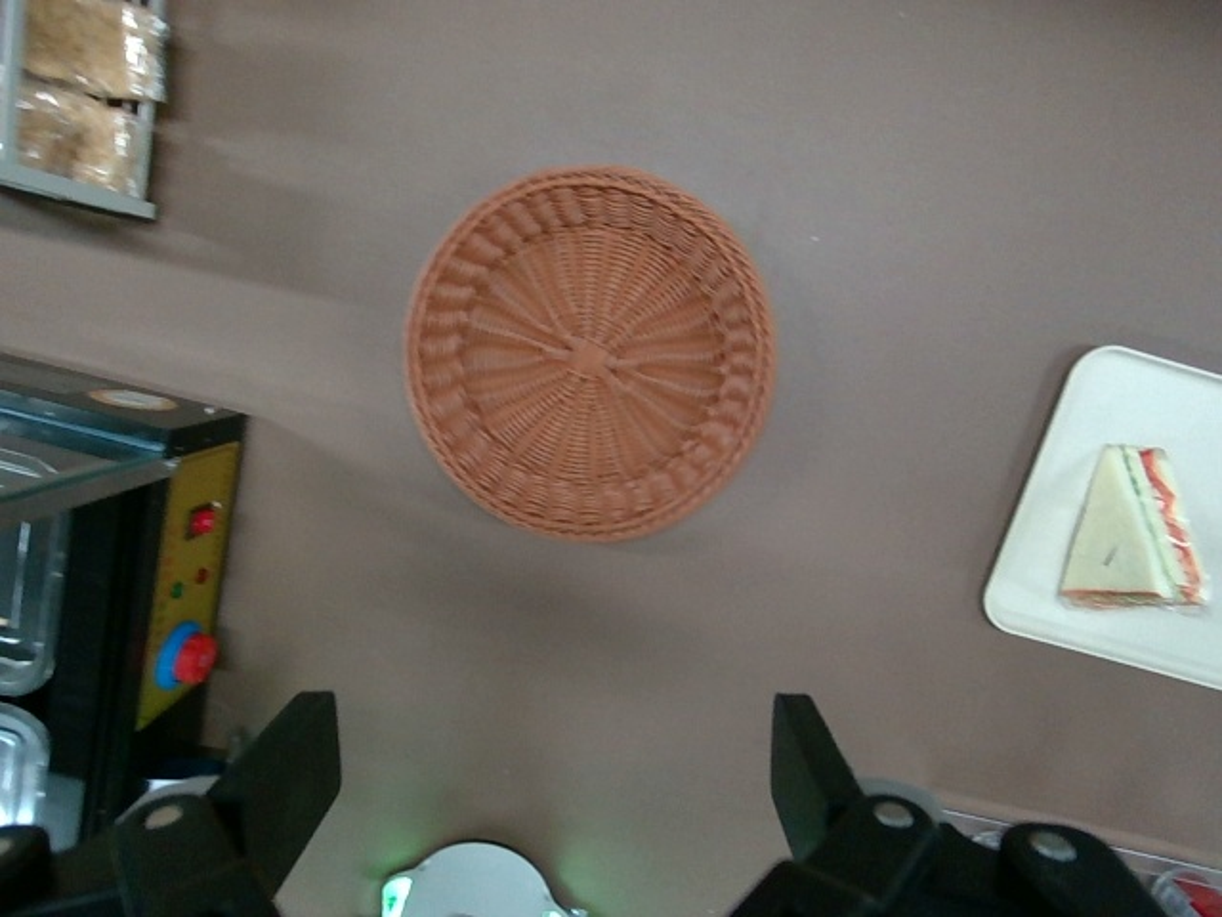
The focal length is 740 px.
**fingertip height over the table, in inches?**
about 19.4 inches

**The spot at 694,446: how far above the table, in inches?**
about 1.0 inches

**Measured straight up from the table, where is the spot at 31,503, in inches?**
about 9.8 inches

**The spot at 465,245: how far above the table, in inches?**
about 1.8 inches

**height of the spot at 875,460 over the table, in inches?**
about 0.0 inches

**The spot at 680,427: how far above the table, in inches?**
about 0.6 inches

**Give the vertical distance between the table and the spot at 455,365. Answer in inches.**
about 0.7 inches

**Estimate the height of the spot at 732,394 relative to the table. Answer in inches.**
about 1.3 inches

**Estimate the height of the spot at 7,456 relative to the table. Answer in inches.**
about 5.4 inches

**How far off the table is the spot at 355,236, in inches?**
about 0.0 inches

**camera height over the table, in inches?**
about 25.3 inches

